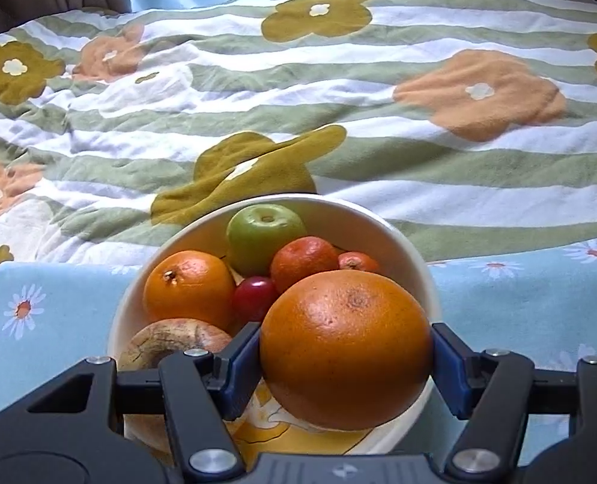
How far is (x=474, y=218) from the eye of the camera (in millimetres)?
528

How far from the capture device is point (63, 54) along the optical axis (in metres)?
1.123

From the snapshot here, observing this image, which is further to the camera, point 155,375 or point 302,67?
point 302,67

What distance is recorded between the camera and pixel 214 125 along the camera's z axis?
0.782m

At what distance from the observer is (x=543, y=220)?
49.5 centimetres

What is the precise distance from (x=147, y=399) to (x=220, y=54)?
0.955 meters

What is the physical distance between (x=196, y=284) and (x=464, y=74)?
0.655 m

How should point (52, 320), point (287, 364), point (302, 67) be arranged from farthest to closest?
point (302, 67), point (52, 320), point (287, 364)

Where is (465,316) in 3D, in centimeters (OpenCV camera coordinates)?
(10.3, 4.7, 26.1)

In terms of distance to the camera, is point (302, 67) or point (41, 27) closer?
point (302, 67)

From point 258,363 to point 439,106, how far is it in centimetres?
64.1

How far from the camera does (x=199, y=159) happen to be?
726 millimetres

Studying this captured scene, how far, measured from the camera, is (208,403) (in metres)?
0.078

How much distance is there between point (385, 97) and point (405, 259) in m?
0.537

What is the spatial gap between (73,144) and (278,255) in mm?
815

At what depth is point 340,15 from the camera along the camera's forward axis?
91.5 cm

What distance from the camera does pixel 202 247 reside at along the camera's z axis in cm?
30.8

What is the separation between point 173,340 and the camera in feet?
0.697

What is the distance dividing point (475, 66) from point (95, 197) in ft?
2.348

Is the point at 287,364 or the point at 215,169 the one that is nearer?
the point at 287,364

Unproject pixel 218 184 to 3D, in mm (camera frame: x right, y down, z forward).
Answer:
(-121, -85, 661)

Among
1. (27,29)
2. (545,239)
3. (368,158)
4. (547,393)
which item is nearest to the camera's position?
(547,393)

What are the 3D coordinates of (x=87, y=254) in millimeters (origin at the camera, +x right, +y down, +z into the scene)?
(-321, 21, 629)
